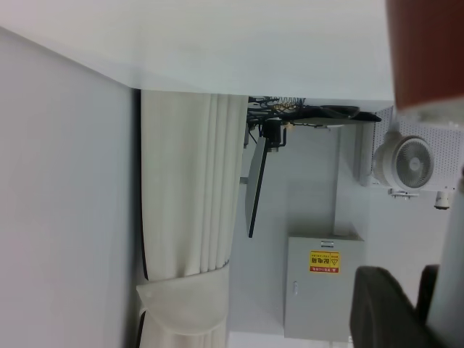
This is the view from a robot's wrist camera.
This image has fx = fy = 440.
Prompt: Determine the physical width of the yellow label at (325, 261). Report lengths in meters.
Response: 0.219 m

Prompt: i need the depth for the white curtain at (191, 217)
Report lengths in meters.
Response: 0.737 m

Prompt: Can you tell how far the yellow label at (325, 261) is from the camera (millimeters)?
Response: 3265 mm

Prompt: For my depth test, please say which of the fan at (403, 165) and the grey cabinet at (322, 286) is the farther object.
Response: the grey cabinet

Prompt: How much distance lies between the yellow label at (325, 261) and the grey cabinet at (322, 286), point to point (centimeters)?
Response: 19.1 cm

